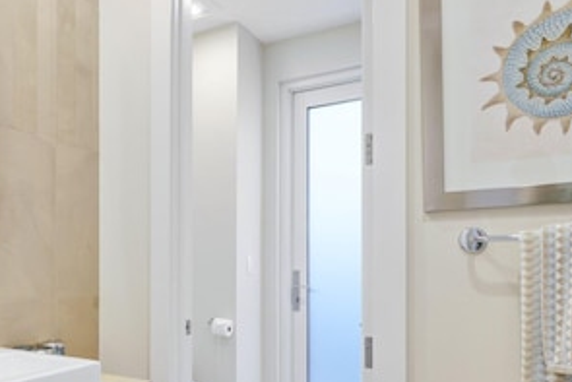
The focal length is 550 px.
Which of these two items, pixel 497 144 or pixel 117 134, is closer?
pixel 497 144

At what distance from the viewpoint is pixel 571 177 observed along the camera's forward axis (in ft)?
5.00

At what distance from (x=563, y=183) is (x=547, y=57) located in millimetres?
315

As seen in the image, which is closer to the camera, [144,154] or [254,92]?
[144,154]

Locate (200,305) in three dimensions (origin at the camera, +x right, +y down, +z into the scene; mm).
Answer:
(-547, 732, 3403)

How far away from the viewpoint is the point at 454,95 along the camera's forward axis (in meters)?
1.66

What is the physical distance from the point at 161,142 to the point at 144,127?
5.0 inches

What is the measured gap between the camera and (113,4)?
2.21m

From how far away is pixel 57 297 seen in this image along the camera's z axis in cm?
188

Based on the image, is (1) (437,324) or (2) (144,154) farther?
(2) (144,154)

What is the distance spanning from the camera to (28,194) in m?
1.80

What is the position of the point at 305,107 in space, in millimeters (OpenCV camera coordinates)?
(92, -528, 3811)

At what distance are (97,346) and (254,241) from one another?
166 cm

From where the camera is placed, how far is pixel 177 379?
75.6 inches

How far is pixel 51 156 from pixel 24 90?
247 millimetres

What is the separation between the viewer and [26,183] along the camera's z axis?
1.80 meters

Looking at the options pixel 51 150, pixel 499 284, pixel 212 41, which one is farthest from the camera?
pixel 212 41

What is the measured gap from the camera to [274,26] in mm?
3587

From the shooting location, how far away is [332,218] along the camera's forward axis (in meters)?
3.68

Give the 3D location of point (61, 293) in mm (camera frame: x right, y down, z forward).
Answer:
(-842, 381, 1903)

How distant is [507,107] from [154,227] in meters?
1.15

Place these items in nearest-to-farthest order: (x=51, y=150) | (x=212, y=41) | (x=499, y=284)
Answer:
1. (x=499, y=284)
2. (x=51, y=150)
3. (x=212, y=41)

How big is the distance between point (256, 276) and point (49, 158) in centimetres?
196
